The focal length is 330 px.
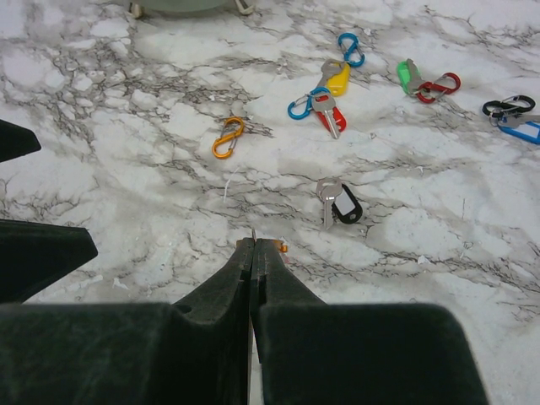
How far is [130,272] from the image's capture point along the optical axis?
310mm

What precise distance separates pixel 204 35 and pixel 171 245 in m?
0.28

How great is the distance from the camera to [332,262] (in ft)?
0.97

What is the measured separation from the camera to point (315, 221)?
0.31m

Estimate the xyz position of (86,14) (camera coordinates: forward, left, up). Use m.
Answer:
(0.466, 0.263, 0.269)

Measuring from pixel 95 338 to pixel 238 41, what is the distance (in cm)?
44.0

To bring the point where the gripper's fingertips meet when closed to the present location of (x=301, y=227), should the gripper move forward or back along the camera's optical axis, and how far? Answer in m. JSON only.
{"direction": "forward", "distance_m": 0.162}

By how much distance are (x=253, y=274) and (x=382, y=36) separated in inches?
15.51

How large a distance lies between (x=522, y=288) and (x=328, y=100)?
24.5cm

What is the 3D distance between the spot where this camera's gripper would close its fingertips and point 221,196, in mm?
190

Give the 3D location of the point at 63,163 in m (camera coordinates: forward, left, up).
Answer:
(0.368, 0.232, 0.046)

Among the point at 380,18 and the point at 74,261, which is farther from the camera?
the point at 380,18

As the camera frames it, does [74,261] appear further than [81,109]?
No

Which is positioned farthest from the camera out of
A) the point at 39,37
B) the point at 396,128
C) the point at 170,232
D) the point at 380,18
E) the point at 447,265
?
the point at 39,37

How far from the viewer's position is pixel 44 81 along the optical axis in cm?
42.1

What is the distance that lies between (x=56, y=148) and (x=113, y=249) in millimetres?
153

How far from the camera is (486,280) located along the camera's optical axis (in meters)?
0.28

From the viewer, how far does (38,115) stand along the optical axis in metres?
0.40

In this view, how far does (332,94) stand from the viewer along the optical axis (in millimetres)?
363

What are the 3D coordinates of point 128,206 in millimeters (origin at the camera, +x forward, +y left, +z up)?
(338, 146, -2)

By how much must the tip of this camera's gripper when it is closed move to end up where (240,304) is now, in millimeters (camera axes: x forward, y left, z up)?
(-69, 1, -6)

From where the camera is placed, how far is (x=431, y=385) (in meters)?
0.03

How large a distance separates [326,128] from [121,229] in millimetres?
234

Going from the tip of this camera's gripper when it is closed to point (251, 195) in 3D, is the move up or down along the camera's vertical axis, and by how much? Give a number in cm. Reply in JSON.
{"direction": "up", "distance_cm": 2.7}

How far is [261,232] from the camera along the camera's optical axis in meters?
0.31

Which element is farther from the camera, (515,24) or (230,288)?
(515,24)

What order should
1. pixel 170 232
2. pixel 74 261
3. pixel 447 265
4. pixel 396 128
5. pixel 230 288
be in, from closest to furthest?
pixel 230 288, pixel 74 261, pixel 447 265, pixel 170 232, pixel 396 128
